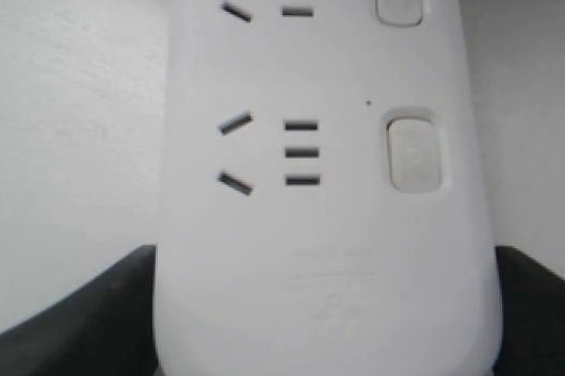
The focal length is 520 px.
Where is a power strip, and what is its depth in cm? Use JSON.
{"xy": [327, 272], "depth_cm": 10.2}
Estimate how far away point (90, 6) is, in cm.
15.0
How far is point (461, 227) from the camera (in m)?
0.109
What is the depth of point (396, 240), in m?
0.106
